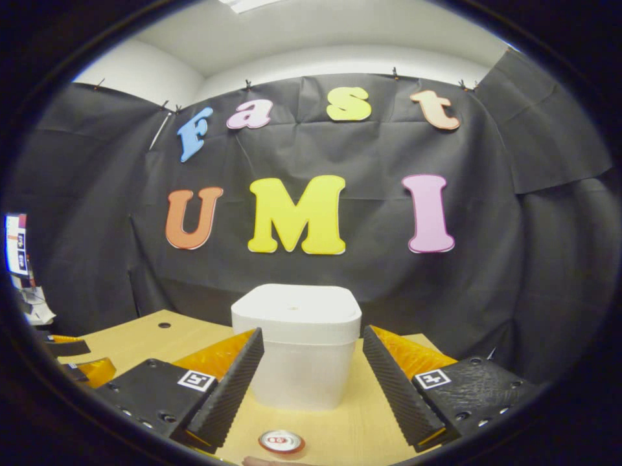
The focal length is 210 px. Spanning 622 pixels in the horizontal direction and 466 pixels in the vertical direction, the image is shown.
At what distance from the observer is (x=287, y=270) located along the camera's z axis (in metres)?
0.70

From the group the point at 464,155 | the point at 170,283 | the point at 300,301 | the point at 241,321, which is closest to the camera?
the point at 241,321

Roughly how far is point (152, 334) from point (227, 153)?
0.89 meters

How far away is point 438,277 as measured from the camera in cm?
58.8

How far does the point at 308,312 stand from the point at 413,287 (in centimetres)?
47.3

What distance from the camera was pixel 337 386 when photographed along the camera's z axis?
0.828ft

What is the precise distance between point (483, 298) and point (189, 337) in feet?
3.56

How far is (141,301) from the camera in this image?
75.2 cm

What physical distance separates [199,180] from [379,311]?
926 mm

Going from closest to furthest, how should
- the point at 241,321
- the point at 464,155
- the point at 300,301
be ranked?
the point at 241,321, the point at 300,301, the point at 464,155

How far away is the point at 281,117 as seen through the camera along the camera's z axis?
775 millimetres

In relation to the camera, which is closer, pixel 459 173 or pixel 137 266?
pixel 459 173

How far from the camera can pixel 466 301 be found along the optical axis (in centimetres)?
55.8

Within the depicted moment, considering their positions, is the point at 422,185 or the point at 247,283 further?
the point at 247,283

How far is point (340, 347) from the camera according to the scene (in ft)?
0.82

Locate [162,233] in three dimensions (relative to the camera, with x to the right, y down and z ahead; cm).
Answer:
(-67.7, -0.2, 77.4)

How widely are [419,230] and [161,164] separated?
1.22 m

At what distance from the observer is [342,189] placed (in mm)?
689

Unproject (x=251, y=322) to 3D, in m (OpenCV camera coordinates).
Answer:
(-0.083, 0.141, 0.256)

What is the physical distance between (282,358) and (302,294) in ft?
0.50

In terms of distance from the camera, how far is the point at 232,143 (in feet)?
2.60

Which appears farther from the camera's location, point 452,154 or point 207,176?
point 207,176

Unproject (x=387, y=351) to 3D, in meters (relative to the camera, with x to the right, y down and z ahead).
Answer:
(0.046, 0.080, 0.099)
